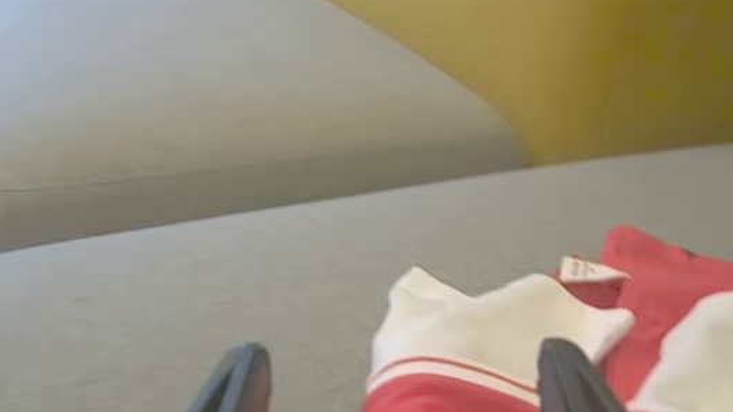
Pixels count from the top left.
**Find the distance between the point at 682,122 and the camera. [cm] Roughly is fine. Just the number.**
73

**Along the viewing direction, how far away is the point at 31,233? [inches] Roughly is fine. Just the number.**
21

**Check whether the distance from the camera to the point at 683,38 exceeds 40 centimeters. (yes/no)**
Yes.

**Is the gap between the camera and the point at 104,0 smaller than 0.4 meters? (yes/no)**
No.

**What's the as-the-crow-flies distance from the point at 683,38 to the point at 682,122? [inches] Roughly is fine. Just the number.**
4

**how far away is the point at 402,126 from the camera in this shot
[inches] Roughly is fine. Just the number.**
26

